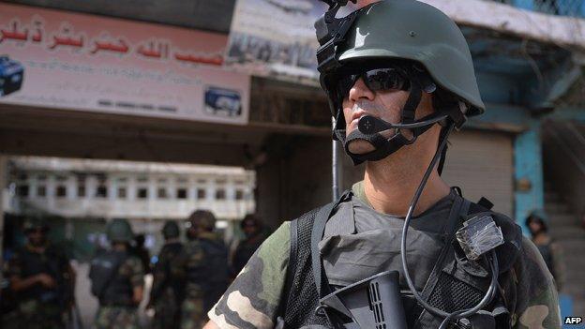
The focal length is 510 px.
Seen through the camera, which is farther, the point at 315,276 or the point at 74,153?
the point at 74,153

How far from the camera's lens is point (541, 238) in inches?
200

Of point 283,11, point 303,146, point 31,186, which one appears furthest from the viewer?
point 31,186

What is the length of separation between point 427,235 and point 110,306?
15.4 ft

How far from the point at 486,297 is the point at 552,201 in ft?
26.3

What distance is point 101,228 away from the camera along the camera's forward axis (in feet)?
142

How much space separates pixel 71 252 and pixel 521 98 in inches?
456

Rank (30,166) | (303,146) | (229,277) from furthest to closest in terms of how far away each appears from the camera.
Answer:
(30,166) → (303,146) → (229,277)

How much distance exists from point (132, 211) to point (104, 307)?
40491 mm

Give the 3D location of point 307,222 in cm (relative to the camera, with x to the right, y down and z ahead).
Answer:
(4, 15, 134)

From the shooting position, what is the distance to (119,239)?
5.54 meters

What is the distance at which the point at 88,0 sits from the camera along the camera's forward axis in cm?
493

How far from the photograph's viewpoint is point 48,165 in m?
34.4

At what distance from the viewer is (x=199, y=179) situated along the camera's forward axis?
43.5 metres

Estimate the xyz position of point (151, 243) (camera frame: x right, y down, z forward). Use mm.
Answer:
(-10297, 5747, 36969)

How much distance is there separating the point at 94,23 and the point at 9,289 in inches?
123

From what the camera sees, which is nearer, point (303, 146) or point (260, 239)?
point (260, 239)

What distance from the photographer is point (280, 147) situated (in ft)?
28.9

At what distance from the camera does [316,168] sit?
7398 millimetres

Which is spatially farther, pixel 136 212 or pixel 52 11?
pixel 136 212

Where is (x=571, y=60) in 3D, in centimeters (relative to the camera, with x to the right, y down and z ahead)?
(328, -122, 596)

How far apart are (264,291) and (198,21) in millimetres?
4594

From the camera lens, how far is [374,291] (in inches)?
45.2
